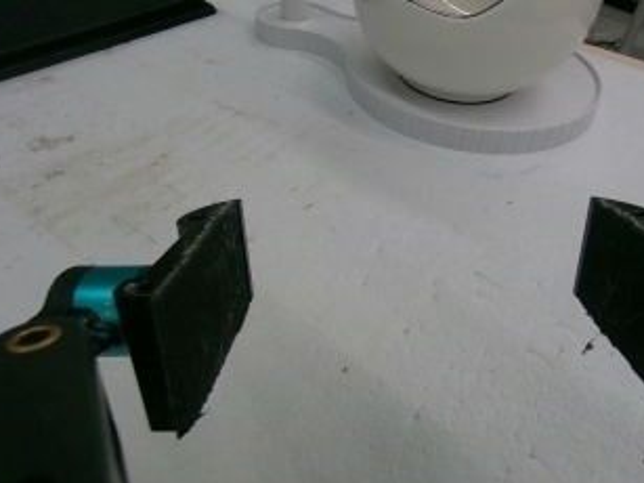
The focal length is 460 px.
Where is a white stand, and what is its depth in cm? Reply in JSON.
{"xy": [535, 120], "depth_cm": 25.6}
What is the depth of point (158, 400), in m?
0.076
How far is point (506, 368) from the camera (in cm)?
16.0
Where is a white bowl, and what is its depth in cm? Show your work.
Location: (468, 49)
Opposite edges: (376, 51), (573, 51)
Apparent size = 573 - 376 = 197 px
Physical size ~ 10.2 cm
Depth = focal length * physical size / apparent size = 460 * 10.2 / 197 = 23.8 cm
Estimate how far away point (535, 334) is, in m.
0.171
